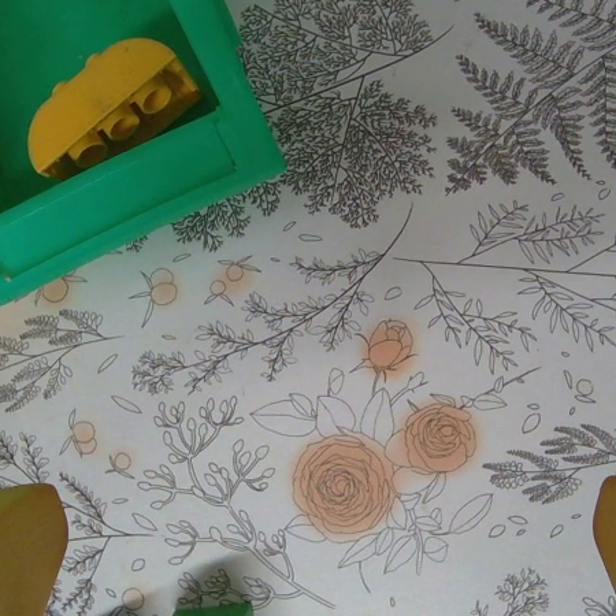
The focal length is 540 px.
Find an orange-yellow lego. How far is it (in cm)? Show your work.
Position in the image: (133, 89)
Endpoints: (28, 143), (183, 66)
Size in the image = √((183 − 28)² + (143 − 66)²) = 173 px
Real size ≈ 6.1 cm
Depth = focal length × real size / size in the image = 540 × 6.1 / 173 = 19.0 cm
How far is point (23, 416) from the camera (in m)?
0.222
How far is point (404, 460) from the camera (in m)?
0.204
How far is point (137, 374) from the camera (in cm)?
21.7
